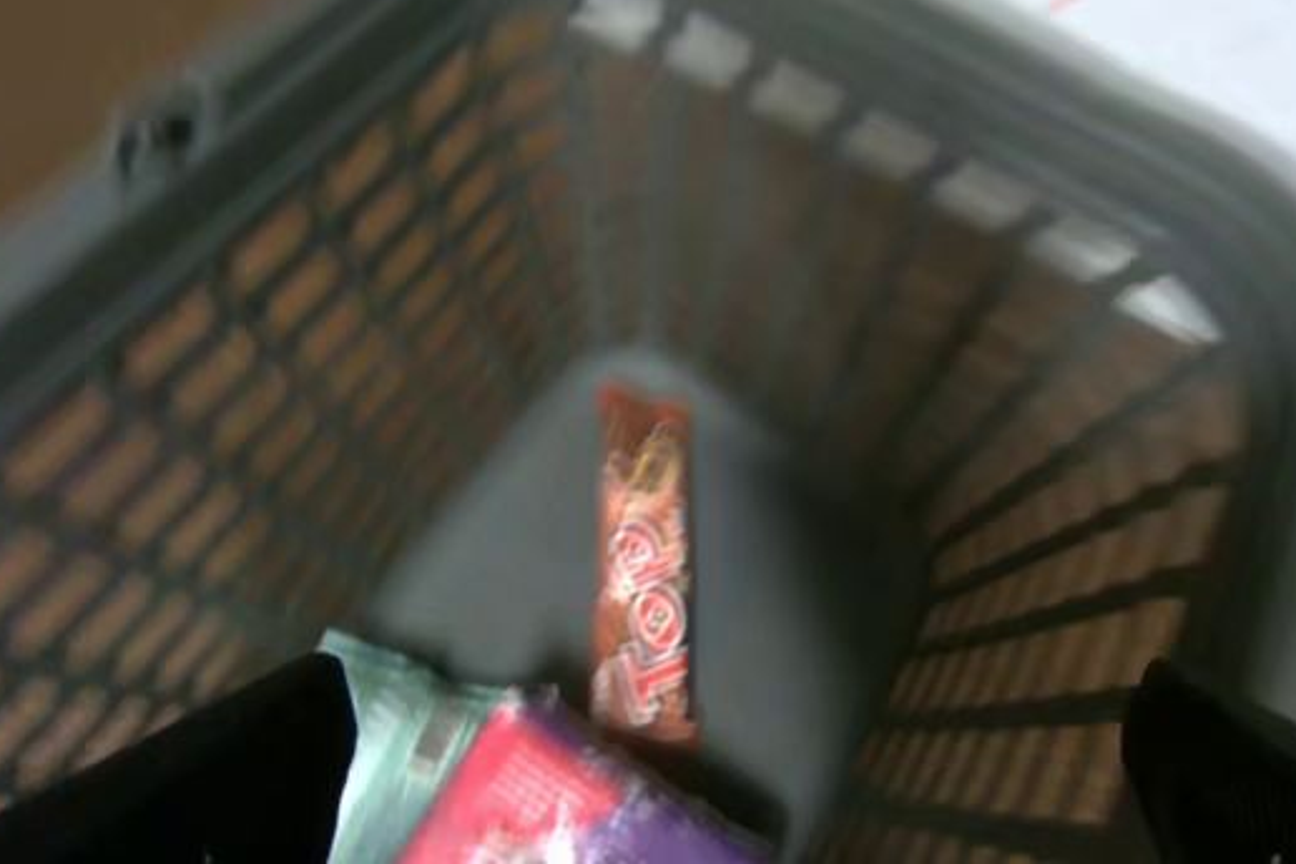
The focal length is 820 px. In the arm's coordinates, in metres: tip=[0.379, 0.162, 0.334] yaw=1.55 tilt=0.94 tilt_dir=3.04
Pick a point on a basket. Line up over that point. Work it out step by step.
Basket: pixel (719, 182)
Spot straight below the gripper: (656, 791)
Error right in the picture ≈ 0.011 m
Error up in the picture ≈ 0.214 m
Picture right, in the arm's axes = (cos(yaw), sin(yaw)) = (cos(1.55), sin(1.55)) = (0.021, 1.000)
Picture up, in the arm's axes = (-sin(yaw), cos(yaw)) = (-1.000, 0.021)
Move = error right × picture right + error up × picture up = 0.011 × (0.021, 1.000) + 0.214 × (-1.000, 0.021) = (-0.214, 0.015) m
Goal = tip + move = (0.379, 0.162) + (-0.214, 0.015) = (0.165, 0.177) m
Distance to move = √((-0.214)² + 0.015²) = 0.215 m
Lined up before moving (within 0.02 m)? 0.215 ≥ 0.02, so no
